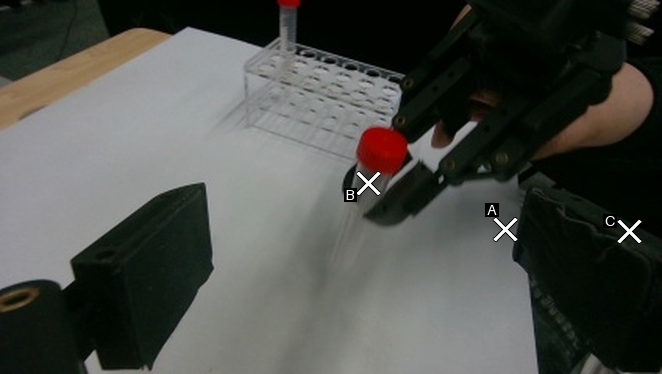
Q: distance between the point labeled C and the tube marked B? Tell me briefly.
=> 10.8 centimeters or so.
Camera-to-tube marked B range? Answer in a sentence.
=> It's roughly 16.5 centimeters from the lens.
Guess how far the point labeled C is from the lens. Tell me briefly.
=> Approximately 6.5 centimeters.
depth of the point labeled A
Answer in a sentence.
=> That's 31.9 centimeters.
